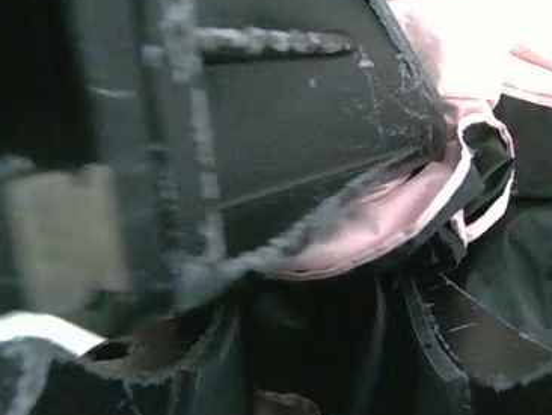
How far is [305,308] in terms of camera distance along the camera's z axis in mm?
113

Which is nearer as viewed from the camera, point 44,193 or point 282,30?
point 44,193

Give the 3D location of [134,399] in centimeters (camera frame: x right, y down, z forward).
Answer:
(-1.1, 1.5, 4.7)

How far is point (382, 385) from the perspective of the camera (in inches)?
4.17

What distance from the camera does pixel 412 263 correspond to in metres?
0.114

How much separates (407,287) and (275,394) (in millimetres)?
31

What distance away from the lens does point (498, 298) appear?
160 millimetres

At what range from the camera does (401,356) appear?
3.79 inches

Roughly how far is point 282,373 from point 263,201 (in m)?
0.041

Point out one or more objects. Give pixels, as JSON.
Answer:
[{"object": "umbrella", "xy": [447, 202]}]

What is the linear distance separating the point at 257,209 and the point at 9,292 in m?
0.034

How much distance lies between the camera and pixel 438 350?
0.075m

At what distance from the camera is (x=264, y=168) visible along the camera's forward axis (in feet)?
0.270

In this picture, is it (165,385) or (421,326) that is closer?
(165,385)

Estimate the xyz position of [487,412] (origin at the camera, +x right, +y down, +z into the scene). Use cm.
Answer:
(1.7, 1.7, 4.7)

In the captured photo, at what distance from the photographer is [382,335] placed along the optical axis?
0.352ft

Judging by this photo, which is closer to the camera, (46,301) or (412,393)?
(46,301)
